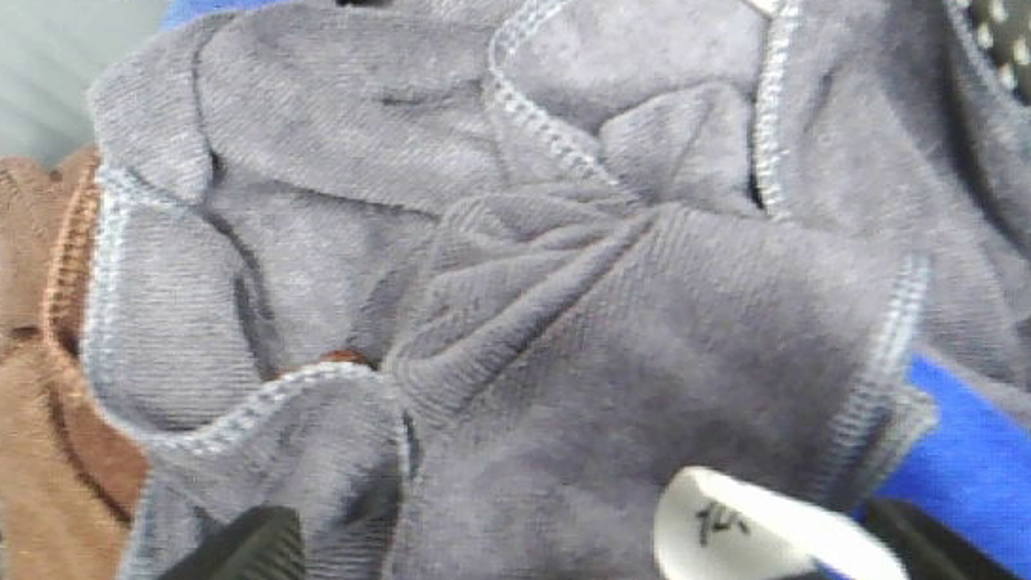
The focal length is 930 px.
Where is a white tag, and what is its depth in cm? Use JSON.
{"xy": [732, 535], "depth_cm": 12.0}
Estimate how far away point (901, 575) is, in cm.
10.5
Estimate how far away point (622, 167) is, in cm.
21.0
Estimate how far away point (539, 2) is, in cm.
22.4
